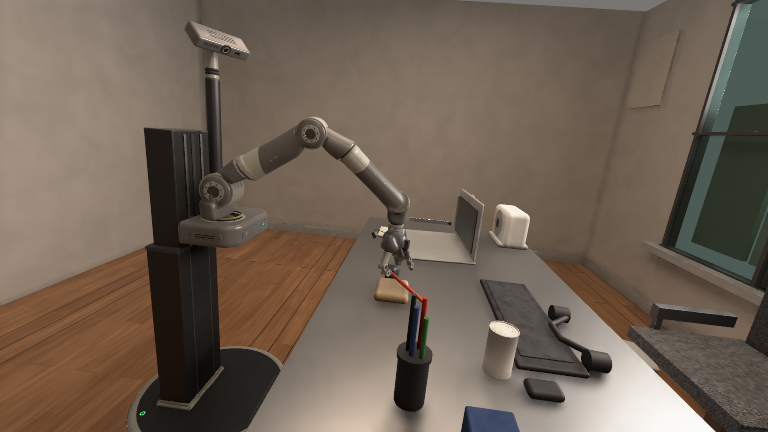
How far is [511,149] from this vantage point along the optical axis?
12.947 ft

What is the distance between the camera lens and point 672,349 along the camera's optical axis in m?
1.506

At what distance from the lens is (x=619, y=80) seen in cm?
366.8

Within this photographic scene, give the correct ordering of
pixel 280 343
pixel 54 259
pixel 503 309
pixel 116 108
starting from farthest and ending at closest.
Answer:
pixel 116 108, pixel 54 259, pixel 280 343, pixel 503 309

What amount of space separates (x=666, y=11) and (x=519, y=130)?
1.647 meters

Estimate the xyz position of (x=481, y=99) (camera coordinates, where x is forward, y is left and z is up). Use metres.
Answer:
(3.848, -1.134, 1.355)

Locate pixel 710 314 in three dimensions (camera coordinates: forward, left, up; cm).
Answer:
(160.2, -158.1, -47.7)

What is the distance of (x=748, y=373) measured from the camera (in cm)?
138.1

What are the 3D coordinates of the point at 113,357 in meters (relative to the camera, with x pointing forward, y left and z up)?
(1.888, 1.543, -0.807)

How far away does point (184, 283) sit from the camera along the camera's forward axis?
119.0 centimetres

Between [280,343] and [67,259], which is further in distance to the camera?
[67,259]

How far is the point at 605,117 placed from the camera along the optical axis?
12.365 feet

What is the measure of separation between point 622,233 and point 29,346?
487.1 centimetres

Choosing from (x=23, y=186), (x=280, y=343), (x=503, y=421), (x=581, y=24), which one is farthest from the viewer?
(x=581, y=24)

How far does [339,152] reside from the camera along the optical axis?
1123 mm

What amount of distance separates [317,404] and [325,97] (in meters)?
3.794

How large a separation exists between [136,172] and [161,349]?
274.5 cm

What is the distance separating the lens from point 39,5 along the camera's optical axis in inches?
90.78

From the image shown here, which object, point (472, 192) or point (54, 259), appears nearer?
point (54, 259)

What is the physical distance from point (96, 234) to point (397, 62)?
3445 millimetres

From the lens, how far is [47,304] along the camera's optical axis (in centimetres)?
233.0

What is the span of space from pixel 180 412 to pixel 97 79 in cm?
291.2

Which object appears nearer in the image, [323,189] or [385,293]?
[385,293]
